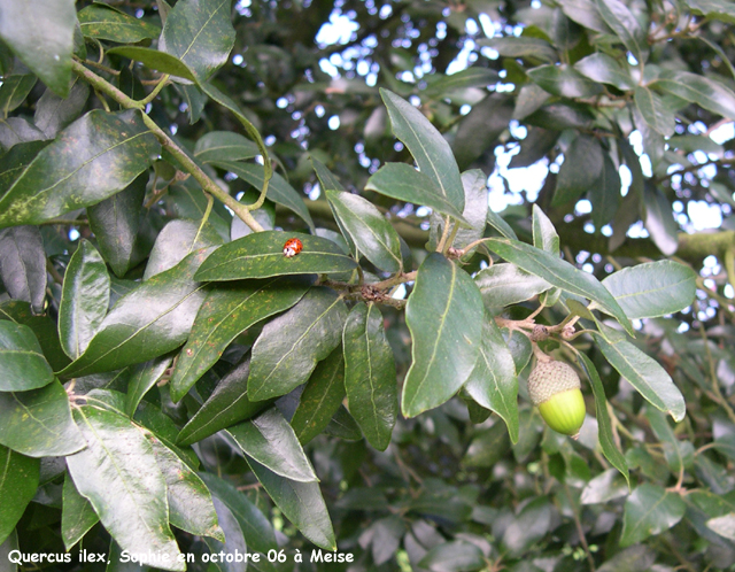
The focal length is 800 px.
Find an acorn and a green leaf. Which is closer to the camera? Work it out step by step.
Acorn: pixel (557, 395), depth ≈ 26.4 cm
Green leaf: pixel (441, 334), depth ≈ 20.1 cm
Compare the depths: 20.1 < 26.4
Answer: green leaf
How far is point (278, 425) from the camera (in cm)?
24.9
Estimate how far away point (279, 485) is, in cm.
26.0
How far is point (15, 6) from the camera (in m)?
0.190
